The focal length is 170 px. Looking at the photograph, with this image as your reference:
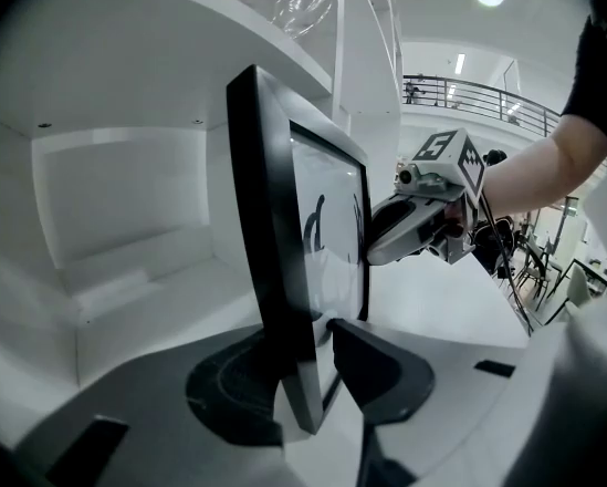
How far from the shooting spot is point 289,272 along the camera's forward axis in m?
0.075

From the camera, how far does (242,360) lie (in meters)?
0.064

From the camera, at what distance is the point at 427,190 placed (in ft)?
0.536

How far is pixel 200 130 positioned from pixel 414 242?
32.8cm

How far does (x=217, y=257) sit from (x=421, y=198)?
33.5cm

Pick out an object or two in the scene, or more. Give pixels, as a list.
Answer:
- balcony railing (478, 100)

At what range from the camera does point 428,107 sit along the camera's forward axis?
2421 millimetres

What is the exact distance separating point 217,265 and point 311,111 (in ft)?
0.904

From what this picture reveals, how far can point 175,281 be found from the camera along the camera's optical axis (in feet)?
0.723

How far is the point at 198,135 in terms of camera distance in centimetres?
22.8

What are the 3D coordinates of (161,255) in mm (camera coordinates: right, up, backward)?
(-230, -21, -224)

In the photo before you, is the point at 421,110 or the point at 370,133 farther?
the point at 421,110

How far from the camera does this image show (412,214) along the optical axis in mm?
154

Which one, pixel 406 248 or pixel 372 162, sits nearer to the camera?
pixel 406 248

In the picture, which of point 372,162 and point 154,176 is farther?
point 372,162

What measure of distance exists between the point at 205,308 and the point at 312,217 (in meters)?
0.189

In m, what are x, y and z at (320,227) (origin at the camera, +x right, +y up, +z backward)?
(0.010, 0.010, -0.102)

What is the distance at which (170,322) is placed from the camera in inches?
6.22
